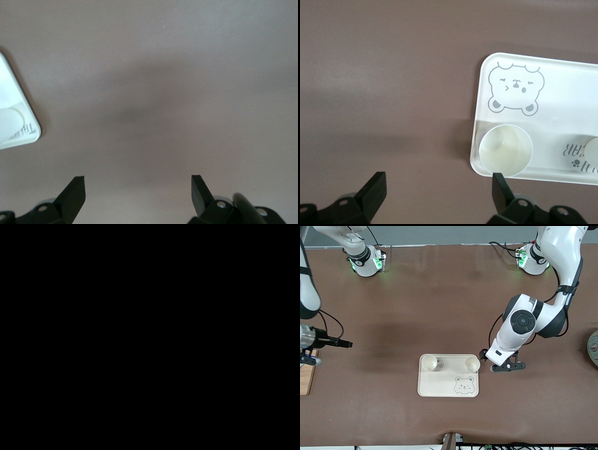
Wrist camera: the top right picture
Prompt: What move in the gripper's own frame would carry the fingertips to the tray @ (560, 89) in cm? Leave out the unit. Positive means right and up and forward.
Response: [+21, +9, +17]

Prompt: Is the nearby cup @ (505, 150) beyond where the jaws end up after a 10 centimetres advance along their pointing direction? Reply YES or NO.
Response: YES.

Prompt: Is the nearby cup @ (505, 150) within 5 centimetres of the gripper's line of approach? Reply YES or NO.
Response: NO.

